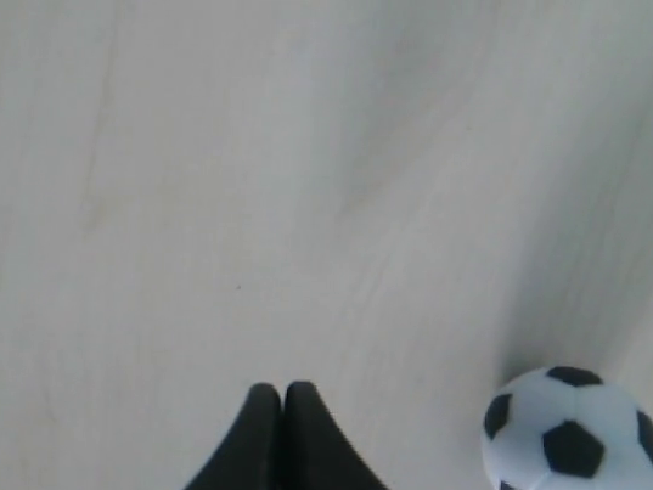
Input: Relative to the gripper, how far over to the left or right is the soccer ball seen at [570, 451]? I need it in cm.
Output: Right by 5.6 cm
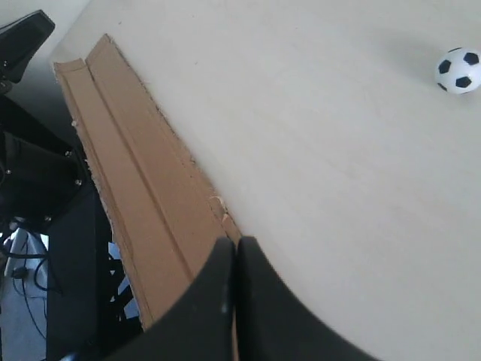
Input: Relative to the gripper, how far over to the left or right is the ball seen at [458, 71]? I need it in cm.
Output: Right by 16.8 cm
